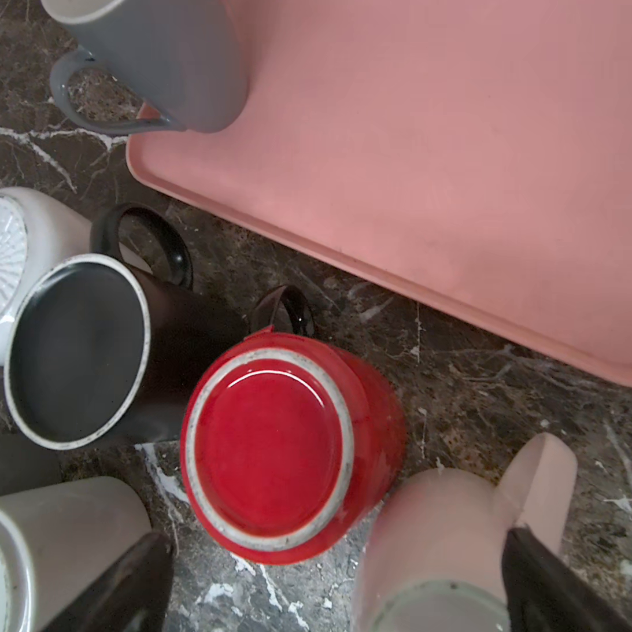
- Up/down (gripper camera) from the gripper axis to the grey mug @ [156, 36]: up
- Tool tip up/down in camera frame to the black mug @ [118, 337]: up
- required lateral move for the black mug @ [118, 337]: left
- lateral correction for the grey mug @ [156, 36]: left: 9.5 cm
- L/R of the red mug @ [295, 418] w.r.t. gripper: left
